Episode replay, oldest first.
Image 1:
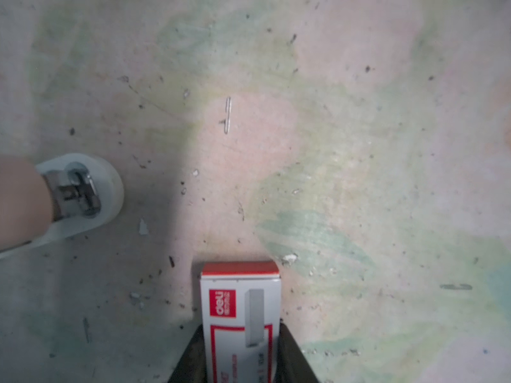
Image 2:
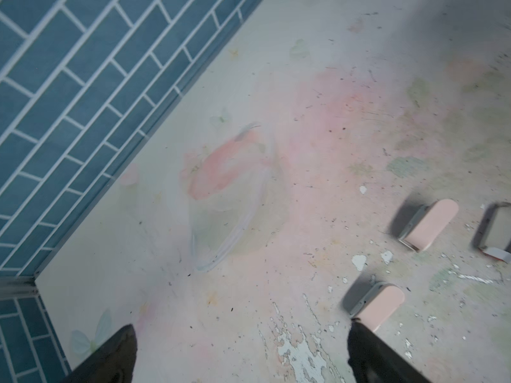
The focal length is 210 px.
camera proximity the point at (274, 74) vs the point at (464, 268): The point at (464, 268)
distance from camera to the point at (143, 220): 42 centimeters
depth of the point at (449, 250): 29 centimeters
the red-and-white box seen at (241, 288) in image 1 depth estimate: 8 centimeters
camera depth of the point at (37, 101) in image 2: 33 centimeters
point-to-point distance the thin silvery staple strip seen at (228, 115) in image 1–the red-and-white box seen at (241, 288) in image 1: 6 centimeters
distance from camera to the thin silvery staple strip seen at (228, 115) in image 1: 8 centimeters
